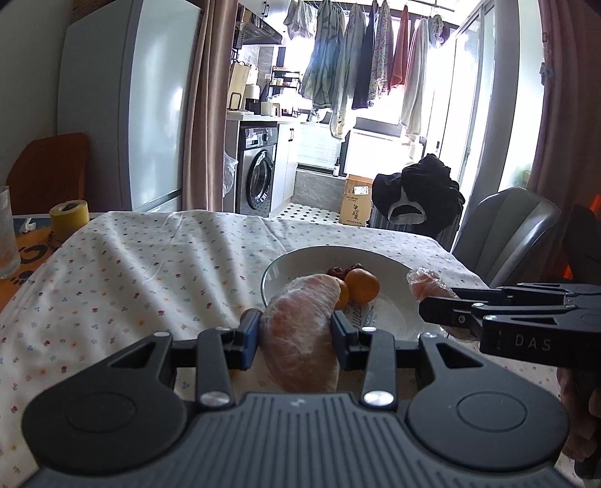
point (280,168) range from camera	233 cm
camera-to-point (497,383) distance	5 cm
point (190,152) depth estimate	109 cm
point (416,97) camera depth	166 cm
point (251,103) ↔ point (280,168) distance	63 cm
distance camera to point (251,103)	189 cm
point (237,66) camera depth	138 cm
